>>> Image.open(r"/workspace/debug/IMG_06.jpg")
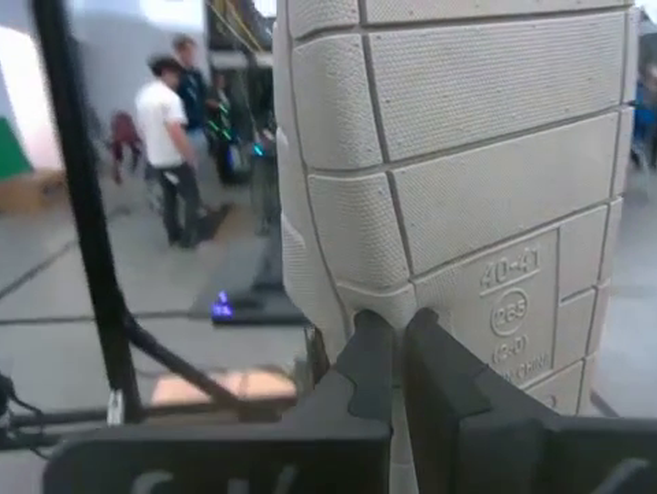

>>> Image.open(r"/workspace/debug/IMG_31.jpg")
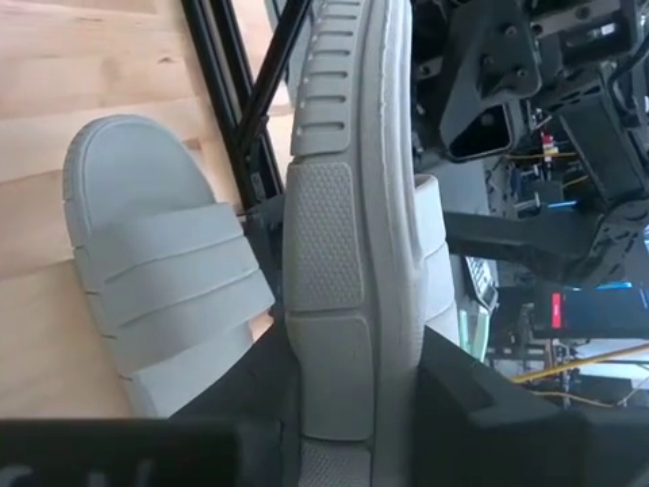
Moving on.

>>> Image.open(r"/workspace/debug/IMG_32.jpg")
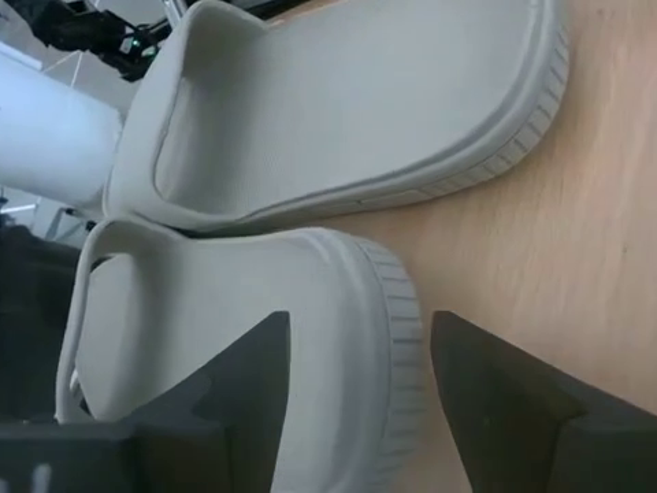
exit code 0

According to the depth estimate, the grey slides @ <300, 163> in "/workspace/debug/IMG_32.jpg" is 17 cm from the camera.
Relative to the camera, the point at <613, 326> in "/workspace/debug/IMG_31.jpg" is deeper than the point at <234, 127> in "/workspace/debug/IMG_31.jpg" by 16 cm.
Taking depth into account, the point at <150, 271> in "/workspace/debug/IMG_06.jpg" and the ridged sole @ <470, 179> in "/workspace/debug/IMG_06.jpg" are 385 cm apart.
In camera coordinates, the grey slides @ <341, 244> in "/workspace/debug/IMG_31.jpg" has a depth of 8 cm.
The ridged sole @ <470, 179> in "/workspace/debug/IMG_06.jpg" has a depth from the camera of 11 cm.
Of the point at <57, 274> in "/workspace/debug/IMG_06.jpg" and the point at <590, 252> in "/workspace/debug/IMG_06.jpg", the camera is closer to the point at <590, 252> in "/workspace/debug/IMG_06.jpg".
